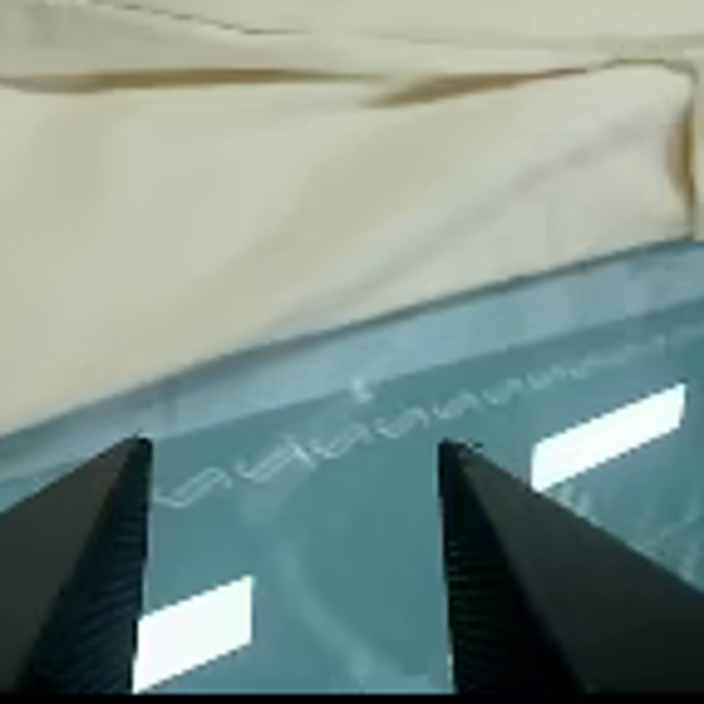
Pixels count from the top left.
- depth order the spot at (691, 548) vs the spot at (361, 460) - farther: The spot at (691, 548)
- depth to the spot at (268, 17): 32.2 cm
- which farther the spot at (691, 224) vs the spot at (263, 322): The spot at (691, 224)
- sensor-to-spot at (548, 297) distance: 49.3 cm
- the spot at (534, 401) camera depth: 50.7 cm
